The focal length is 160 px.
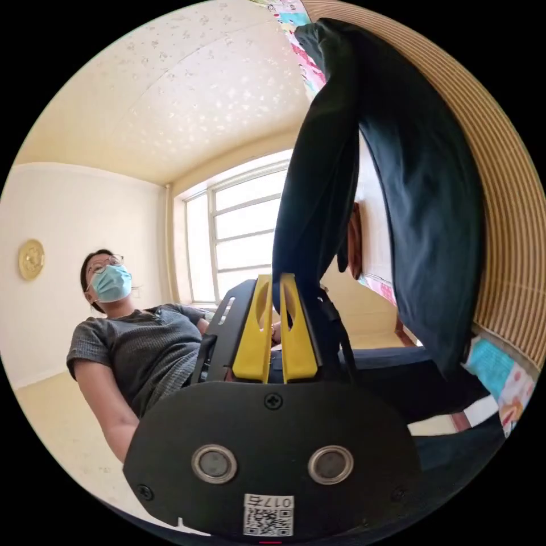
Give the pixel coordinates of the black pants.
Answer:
(421,199)

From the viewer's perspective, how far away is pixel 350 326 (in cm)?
184.4

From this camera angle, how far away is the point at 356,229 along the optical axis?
0.669 metres

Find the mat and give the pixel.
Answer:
[509,239]

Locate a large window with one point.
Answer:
(239, 227)
